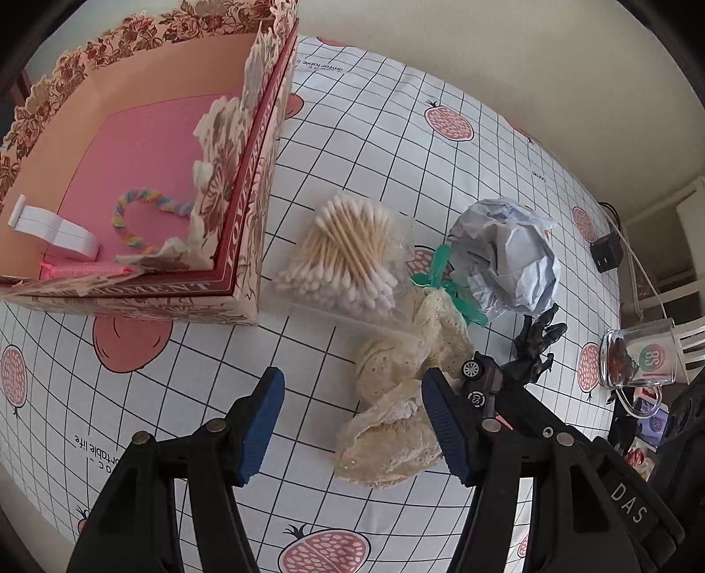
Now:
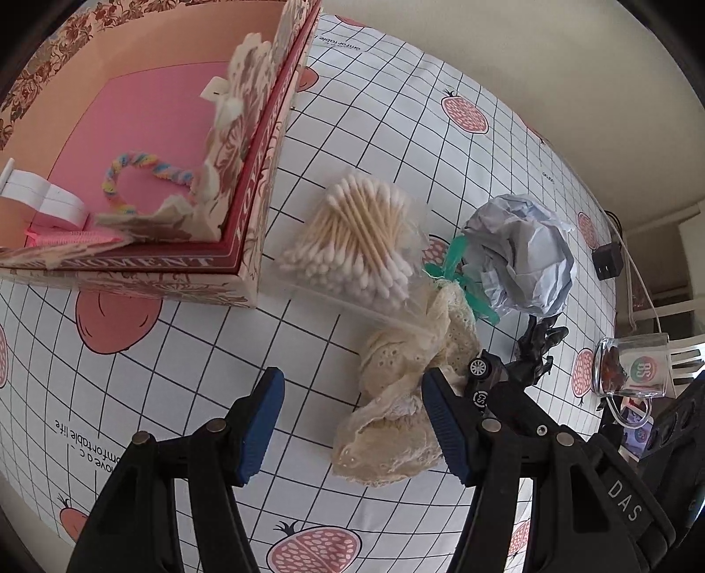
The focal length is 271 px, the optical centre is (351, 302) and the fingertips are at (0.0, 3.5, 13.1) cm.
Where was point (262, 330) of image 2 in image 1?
[264, 345]
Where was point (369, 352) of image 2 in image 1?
[362, 360]
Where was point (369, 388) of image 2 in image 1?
[364, 394]
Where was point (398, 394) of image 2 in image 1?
[394, 401]
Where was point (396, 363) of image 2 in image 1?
[387, 369]
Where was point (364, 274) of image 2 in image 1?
[351, 288]
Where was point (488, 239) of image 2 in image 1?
[472, 244]
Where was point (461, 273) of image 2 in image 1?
[450, 280]
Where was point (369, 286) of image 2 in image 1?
[356, 299]
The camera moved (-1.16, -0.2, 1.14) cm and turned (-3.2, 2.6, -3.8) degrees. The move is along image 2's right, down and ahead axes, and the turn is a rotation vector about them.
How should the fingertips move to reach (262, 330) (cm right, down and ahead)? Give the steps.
In image 1: (264, 345)
Lens distortion: small
Corrected for the turn = (264, 345) rotated by (3.2, -2.6, 3.8) degrees = (249, 324)
Shift in x = 249 - 262 = -13 px
Pixels from centre = 249 - 351 = -102 px
Depth = (focal length * move right - pixels from centre * move ahead) / shift = (271 * (-1.16) - (-102) * 1.14) / (-13) = (-314.36 - (-116.28)) / (-13) = -198.08 / (-13) = 15.2 cm
Right of the camera ≈ -5.2 cm
Down from the camera ≈ 1.6 cm
Offset = (right, down, depth) - fingertips = (-5.2, 1.6, 15.2) - (0.0, 3.5, 13.1) = (-5.2, -1.9, 2.1) cm
Would closing now pinch that exact spot? no
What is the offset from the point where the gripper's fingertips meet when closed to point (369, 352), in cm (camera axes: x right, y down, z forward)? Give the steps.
In image 1: (362, 360)
Lens distortion: small
Corrected for the turn = (362, 360) rotated by (3.2, -2.6, 3.8) degrees = (346, 345)
Shift in x = 346 - 369 = -23 px
Pixels from centre = 346 - 351 = -5 px
Depth = (focal length * move right - pixels from centre * move ahead) / shift = (271 * (-1.16) - (-5) * 1.14) / (-23) = (-314.36 - (-5.7)) / (-23) = -308.66 / (-23) = 13.4 cm
Right of the camera = (x - centre x) * depth / focal length = (369 - 351) * 13.4 / 271 = 0.9 cm
Down from the camera = (y - centre y) * depth / focal length = (352 - 302) * 13.4 / 271 = 2.5 cm
Offset = (right, down, depth) - fingertips = (0.9, 2.5, 13.4) - (0.0, 3.5, 13.1) = (0.9, -1.0, 0.3) cm
Would closing now pinch that exact spot? maybe
